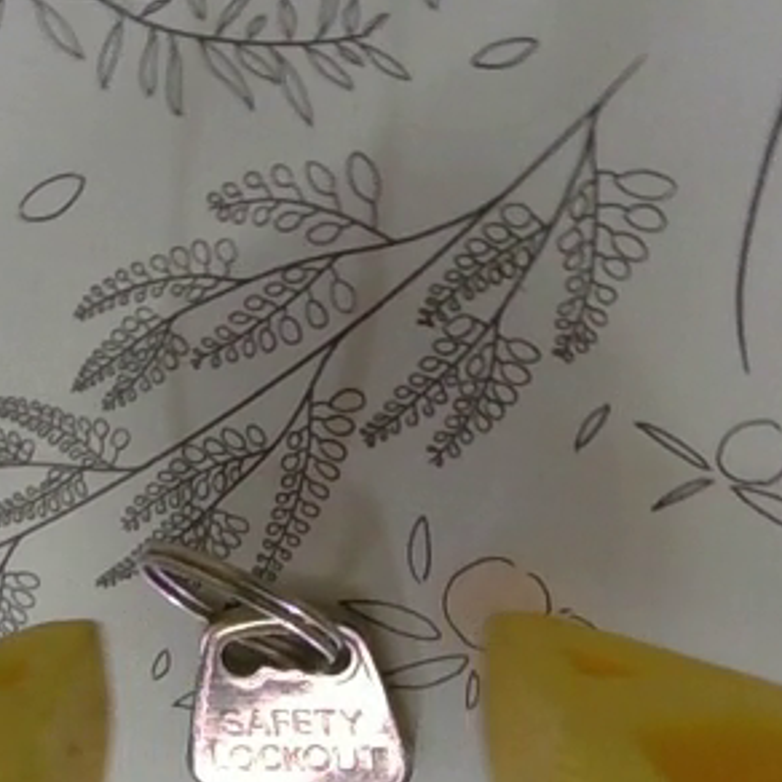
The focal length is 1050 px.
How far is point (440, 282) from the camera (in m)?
0.10
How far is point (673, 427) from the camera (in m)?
0.10
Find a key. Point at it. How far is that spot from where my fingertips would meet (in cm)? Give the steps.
Where the fingertips would meet: at (296, 665), depth ≈ 9.3 cm
Key: at (301, 745), depth ≈ 11.1 cm
Ahead = object depth − fingertip depth = 11.1 − 9.3 = 1.8 cm
Right of the fingertips ≈ 0.1 cm
Down from the fingertips ≈ 1.5 cm
Total distance = √(ahead² + right² + down²) = √(1.8² + 0.1² + 1.5²) = 2.3 cm
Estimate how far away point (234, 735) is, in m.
0.11
